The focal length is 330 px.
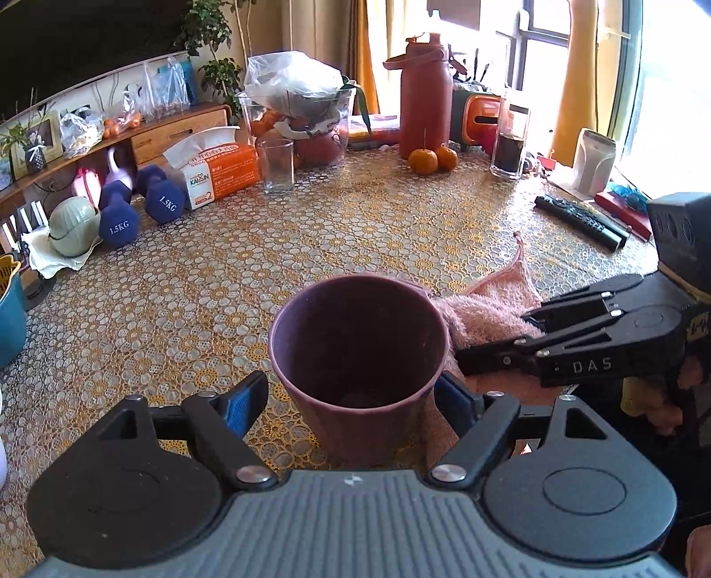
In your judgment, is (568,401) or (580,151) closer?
(568,401)

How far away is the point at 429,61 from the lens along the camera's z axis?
1.551 ft

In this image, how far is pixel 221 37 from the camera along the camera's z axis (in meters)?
1.197

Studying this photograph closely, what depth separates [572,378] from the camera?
0.442 ft

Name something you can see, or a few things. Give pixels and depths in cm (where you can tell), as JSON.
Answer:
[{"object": "patterned table", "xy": [310, 231], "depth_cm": 40.6}, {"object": "purple ribbed plastic cup", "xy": [357, 351]}]

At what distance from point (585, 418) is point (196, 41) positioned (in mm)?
1904

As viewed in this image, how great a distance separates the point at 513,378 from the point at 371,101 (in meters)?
1.643

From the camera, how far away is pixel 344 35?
1.324 metres

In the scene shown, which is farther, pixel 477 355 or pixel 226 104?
pixel 226 104

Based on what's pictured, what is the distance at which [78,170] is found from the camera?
113.4cm

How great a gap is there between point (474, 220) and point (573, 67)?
91.7 centimetres

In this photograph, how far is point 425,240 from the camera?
15.43 inches

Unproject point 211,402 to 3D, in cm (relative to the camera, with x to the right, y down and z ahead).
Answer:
(-4.4, 3.3, 9.5)

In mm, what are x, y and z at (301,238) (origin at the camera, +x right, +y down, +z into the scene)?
(-60, -71, 396)

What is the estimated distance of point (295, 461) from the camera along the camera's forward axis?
0.645ft

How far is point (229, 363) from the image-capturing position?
255mm

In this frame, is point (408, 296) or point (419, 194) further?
point (419, 194)

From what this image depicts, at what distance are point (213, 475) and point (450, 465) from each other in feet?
0.161
